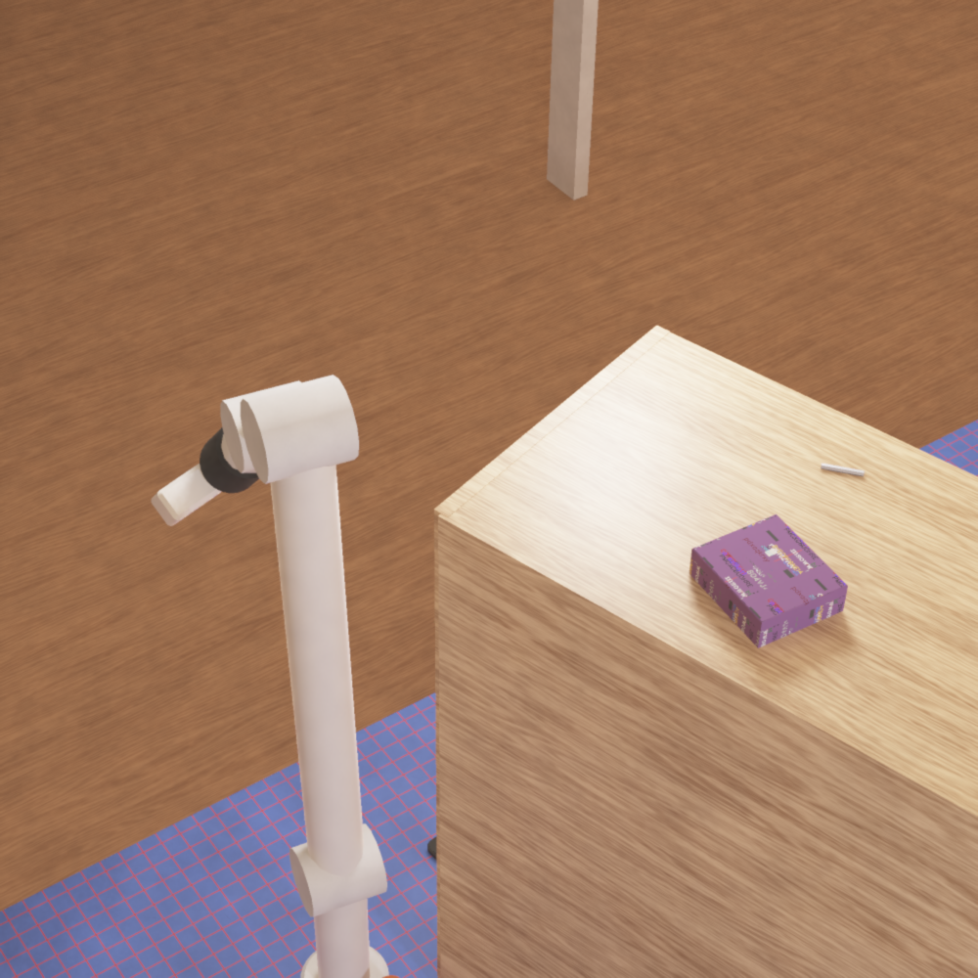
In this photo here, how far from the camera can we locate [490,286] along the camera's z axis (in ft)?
12.842

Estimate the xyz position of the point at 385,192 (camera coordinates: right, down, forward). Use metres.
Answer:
(-0.221, -0.635, 4.160)

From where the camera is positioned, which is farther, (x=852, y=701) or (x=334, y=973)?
(x=334, y=973)

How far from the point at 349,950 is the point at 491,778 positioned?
0.288m

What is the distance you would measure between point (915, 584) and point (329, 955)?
699 millimetres

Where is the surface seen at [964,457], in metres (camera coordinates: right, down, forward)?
(0.607, -0.041, 2.484)

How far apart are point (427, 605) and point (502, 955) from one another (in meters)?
1.504

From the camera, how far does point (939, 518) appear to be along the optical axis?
4.806 feet

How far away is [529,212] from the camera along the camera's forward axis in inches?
161.81

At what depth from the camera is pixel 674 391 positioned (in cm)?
157.3

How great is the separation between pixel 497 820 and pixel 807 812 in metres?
0.354

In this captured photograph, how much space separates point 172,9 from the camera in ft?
15.550

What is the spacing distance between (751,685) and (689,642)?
56mm

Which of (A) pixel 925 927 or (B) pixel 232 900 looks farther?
(B) pixel 232 900

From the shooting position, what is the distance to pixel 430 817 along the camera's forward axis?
2.044 m

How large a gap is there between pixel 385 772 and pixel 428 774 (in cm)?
4.6

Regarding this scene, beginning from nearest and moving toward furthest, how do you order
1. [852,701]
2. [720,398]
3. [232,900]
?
[852,701] → [720,398] → [232,900]

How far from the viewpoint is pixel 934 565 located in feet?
4.682

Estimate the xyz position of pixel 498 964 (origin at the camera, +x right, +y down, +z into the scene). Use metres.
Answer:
(0.008, 0.434, 1.776)

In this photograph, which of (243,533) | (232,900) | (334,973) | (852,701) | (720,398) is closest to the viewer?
(852,701)

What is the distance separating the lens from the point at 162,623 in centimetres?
320.6

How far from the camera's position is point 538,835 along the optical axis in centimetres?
161.2

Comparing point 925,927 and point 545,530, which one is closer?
point 925,927
